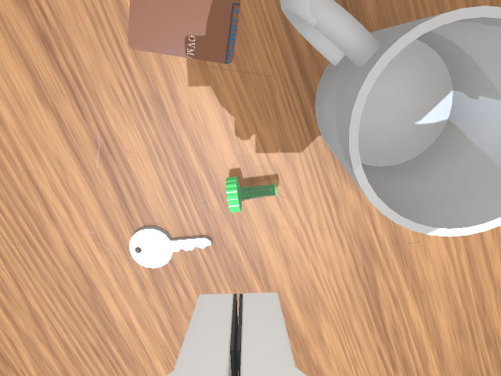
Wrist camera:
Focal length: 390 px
Operator: Along the approach vector, what's the offset from the TCP to the bolt at (245, 193)?
A. 10.5cm B. 6.2cm
Robot: A
Operator: The mug at (413, 112): left or right of the hand?
A. left B. right
Robot: B
Operator: Before grasping the bolt at (245, 193), what lateral and vertical alignment move is needed, in centimetres?
Robot: Right by 0.1cm, up by 0.3cm
Operator: Determine how far the end effector tips are from point (347, 316).
A. 55.5cm B. 104.6cm C. 29.4cm D. 15.6cm
Robot: D
